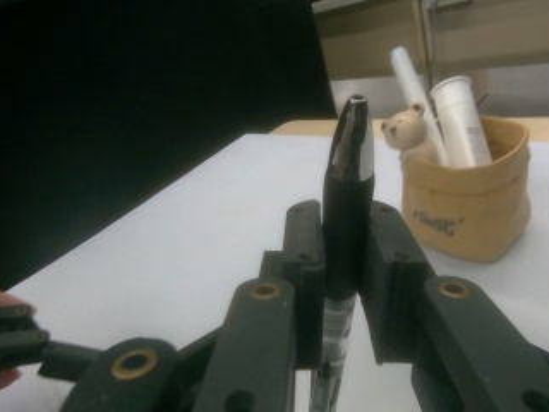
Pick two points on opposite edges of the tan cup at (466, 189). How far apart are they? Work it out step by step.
Physical size ≈ 7.4 cm
Edges: (404, 189), (525, 189)
Apparent size = 525 - 404 = 121 px
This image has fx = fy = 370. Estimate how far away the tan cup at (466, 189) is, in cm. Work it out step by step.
Depth = focal length · physical size / apparent size = 370 · 7.4 / 121 = 22.6 cm
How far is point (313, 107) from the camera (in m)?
1.365
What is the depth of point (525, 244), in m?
0.254
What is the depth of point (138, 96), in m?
0.894
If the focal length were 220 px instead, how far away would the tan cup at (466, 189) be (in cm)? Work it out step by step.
Depth = focal length · physical size / apparent size = 220 · 7.4 / 121 = 13.5 cm
